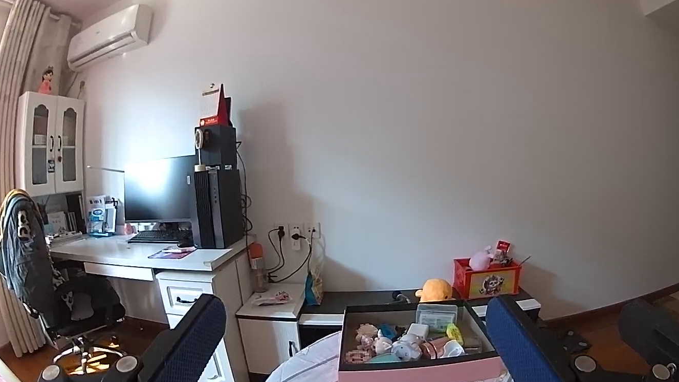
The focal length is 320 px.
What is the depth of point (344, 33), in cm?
161.5
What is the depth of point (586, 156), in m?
1.61
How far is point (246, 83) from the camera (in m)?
1.65
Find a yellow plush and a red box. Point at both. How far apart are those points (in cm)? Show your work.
Yellow plush: at (436, 290), depth ≈ 142.6 cm
Red box: at (495, 280), depth ≈ 148.6 cm
Gap in the image plane ≈ 34.4 cm
Depth gap = 148.6 - 142.6 = 6.0 cm
Total distance = √(gap in the image plane² + depth gap²) = √(34.4² + 6.0²) = 34.9 cm
